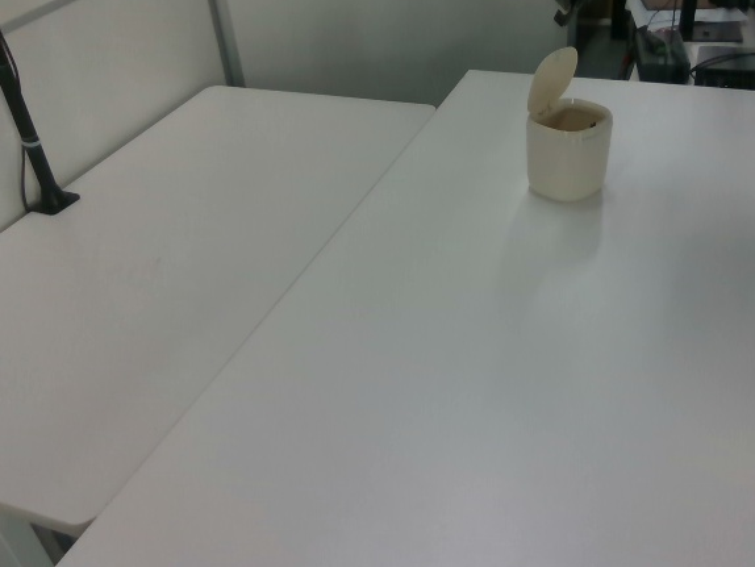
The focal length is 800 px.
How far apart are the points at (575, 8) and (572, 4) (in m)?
0.016
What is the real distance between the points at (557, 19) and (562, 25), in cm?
1.5
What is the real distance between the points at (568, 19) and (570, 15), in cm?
1.1
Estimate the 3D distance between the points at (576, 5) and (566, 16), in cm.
2.7
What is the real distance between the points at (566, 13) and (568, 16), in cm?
0.7
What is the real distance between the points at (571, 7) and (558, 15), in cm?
3.2
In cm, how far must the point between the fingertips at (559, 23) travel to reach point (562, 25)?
1.2
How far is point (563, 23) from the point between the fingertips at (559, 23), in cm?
1.5
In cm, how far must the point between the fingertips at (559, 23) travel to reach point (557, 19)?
1.7
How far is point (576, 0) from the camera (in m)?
1.266
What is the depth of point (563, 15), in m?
1.300
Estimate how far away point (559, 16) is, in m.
1.307
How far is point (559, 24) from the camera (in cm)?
131.6
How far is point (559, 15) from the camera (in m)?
1.306
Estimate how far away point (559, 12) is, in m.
1.304
